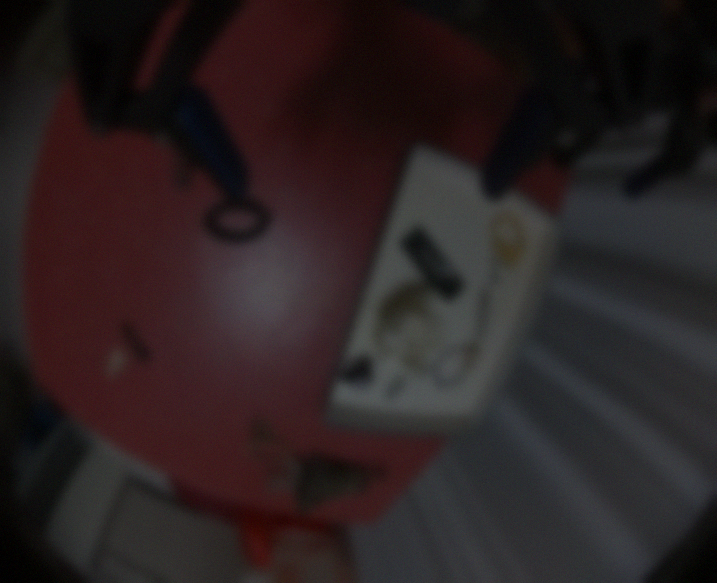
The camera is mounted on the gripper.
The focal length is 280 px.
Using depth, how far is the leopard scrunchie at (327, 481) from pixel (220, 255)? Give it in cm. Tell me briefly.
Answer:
29.9 cm or so.
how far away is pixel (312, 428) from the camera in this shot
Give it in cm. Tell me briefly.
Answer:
29.6 cm from the camera.
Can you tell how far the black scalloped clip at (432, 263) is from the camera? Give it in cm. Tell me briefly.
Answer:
26.8 cm from the camera.
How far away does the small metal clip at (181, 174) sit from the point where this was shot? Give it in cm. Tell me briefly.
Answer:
21.9 cm from the camera.
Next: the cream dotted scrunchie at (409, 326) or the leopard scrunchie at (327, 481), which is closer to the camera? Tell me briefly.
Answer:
the cream dotted scrunchie
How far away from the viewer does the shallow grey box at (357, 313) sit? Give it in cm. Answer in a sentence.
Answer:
The shallow grey box at (357, 313) sits about 24.3 cm away.
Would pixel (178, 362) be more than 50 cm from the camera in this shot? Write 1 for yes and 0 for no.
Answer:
0
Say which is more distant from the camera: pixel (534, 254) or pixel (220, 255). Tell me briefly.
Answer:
Pixel (534, 254), I'd say.
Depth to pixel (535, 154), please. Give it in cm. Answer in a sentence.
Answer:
It's about 7.3 cm away.
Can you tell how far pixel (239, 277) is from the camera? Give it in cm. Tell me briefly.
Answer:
Around 25.1 cm.
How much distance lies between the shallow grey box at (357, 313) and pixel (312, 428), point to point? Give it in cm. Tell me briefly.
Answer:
About 17.1 cm.
